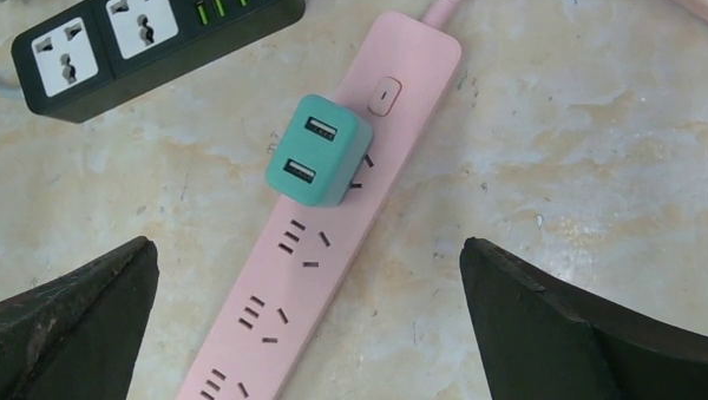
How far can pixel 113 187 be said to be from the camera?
0.947 feet

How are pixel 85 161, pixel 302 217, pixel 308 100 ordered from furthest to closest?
pixel 85 161 → pixel 302 217 → pixel 308 100

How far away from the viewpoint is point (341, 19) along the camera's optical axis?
0.874 feet

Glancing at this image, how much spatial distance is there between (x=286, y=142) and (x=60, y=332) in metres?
0.117

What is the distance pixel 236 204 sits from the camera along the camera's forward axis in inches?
10.88

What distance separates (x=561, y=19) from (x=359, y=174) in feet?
0.409

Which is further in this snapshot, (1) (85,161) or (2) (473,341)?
(1) (85,161)

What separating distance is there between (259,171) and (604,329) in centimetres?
21.4

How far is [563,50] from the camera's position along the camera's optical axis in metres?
0.249

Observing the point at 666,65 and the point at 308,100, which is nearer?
the point at 308,100

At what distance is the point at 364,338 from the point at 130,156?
0.166 meters

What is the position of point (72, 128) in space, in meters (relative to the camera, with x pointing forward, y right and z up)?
(0.293, -0.168, 0.043)

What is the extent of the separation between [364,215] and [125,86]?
0.482 ft

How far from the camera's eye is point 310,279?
0.241 metres

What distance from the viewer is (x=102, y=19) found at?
0.256 meters

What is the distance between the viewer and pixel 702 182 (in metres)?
0.240

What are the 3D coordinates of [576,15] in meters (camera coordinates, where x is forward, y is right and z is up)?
(0.248, 0.107, 0.089)

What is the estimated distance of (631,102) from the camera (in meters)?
0.244

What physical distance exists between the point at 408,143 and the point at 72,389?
0.556 feet

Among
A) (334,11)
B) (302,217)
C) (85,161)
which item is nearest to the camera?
(302,217)

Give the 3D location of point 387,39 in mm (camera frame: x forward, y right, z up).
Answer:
(235, 15, 75)

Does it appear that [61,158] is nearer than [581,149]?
No

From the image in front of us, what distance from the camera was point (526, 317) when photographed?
10.8 centimetres
